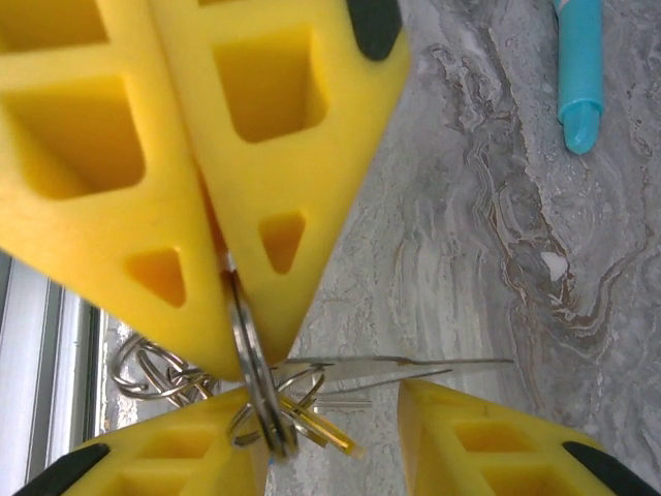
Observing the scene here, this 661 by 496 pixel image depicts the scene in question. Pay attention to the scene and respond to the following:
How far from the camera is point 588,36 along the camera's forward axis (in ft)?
1.138

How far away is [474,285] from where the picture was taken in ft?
0.866

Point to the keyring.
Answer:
[248, 355]

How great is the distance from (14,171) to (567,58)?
0.420 meters

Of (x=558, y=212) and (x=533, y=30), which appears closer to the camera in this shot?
(x=558, y=212)

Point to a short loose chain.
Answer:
(145, 369)

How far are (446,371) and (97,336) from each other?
0.200 metres

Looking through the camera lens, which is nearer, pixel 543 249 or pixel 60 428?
pixel 60 428

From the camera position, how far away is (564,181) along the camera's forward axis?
0.313 metres

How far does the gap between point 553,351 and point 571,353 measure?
1.3 cm

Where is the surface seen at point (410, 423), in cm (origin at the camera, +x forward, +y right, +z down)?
(8.7, 1.7, 3.8)

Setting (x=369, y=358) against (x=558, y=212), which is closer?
(x=369, y=358)

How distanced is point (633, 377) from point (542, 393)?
0.064 metres

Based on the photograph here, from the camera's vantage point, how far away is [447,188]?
297 millimetres

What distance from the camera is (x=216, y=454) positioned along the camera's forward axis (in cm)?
6.2

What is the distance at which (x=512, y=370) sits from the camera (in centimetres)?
24.2

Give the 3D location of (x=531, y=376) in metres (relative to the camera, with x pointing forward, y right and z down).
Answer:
(0.242, 0.120, 0.077)

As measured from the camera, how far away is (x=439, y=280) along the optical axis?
263 millimetres

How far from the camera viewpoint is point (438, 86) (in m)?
0.344
